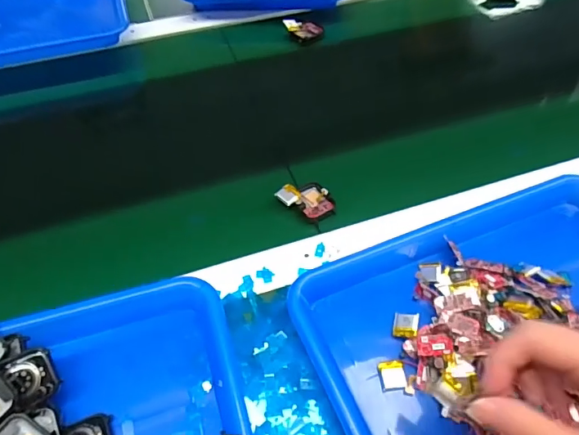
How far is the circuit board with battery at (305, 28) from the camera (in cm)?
64.5
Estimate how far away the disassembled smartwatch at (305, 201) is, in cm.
46.0
